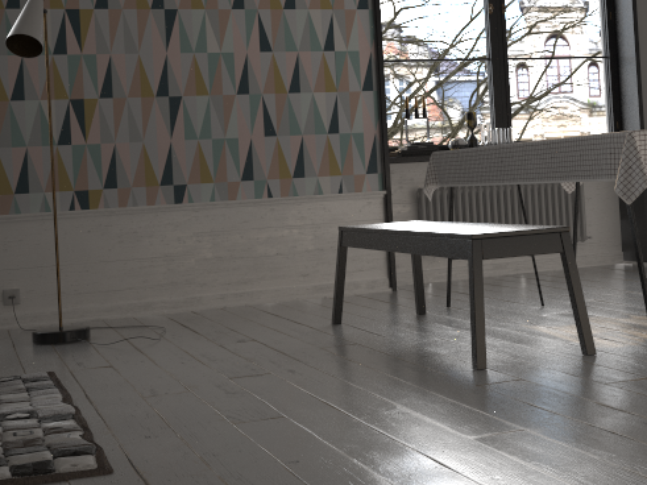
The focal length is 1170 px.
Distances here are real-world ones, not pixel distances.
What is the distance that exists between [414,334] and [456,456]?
221cm

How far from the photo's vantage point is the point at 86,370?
464cm

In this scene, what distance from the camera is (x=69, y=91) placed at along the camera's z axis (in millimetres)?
6416

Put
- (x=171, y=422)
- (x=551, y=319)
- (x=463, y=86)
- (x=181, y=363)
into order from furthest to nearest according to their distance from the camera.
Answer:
(x=463, y=86) > (x=551, y=319) > (x=181, y=363) > (x=171, y=422)

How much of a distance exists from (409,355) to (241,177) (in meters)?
2.55

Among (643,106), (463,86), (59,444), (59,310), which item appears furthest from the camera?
(463,86)

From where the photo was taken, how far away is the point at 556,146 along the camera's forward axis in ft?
14.9

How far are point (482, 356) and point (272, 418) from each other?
870mm

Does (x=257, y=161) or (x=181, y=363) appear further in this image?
(x=257, y=161)

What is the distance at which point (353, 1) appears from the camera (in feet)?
22.5

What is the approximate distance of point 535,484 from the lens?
8.15 feet

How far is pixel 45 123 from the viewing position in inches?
252

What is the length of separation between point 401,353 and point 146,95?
2729 millimetres

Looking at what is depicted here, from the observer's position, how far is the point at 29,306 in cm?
640

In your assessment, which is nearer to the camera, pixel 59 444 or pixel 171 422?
pixel 59 444

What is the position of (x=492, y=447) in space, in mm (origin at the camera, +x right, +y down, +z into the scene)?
(411, 497, 2852)

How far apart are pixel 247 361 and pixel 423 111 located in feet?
9.71

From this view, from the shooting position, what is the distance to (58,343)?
555 centimetres

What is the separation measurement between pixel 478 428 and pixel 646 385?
2.27 ft

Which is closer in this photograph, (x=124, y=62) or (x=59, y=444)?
(x=59, y=444)

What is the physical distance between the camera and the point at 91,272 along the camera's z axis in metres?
6.48

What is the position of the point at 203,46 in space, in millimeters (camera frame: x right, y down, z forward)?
(-672, -1103, 6613)

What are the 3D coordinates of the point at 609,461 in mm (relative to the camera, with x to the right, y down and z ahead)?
(642, 494, 2613)
